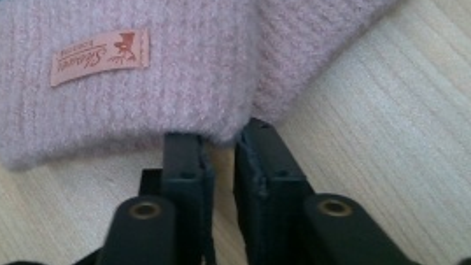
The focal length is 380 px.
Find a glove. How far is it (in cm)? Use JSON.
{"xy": [119, 25], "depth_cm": 10.8}
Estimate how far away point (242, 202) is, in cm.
8.5
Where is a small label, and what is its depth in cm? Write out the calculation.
Pixel: (114, 51)
Edge pixels: (95, 36), (102, 71)
Apparent size = √((102 - 95)² + (71 - 36)²) = 36 px
Real size ≈ 1.1 cm
Depth = focal length · real size / apparent size = 380 · 1.1 / 36 = 11.6 cm
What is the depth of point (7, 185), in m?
0.129
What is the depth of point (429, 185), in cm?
11.5
